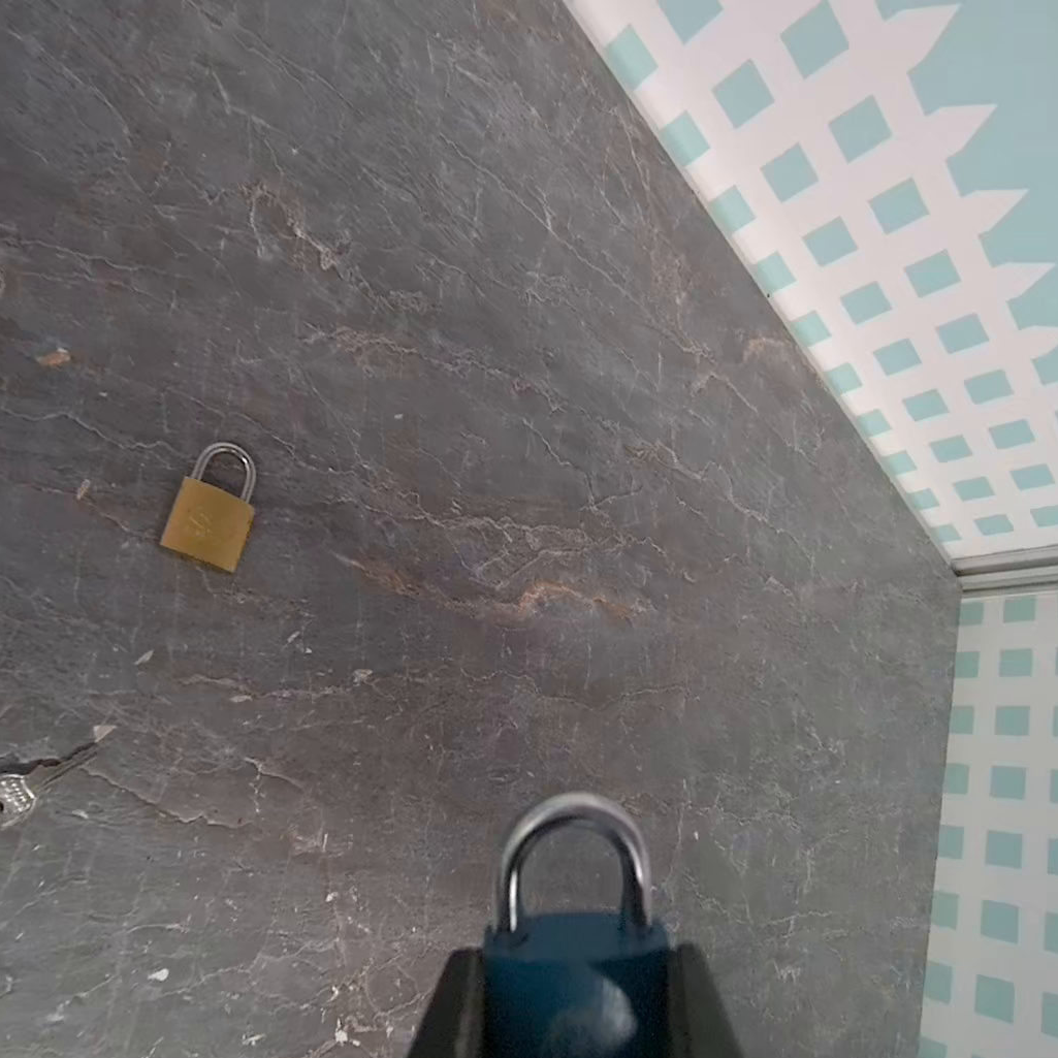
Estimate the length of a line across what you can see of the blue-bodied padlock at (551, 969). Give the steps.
Physical size ≈ 2.2 cm
Opposite edges: (485, 969), (665, 969)
Size in pixels = 665 − 485 = 180 px
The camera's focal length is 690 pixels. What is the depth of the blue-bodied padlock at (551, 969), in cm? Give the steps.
Depth = focal length × physical size ÷ size in pixels = 690 × 2.2 ÷ 180 = 8.4 cm
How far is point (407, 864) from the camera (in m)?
0.285
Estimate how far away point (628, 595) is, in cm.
38.9
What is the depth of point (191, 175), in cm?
25.3
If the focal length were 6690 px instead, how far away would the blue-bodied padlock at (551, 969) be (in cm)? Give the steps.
Depth = focal length × physical size ÷ size in pixels = 6690 × 2.2 ÷ 180 = 81.8 cm
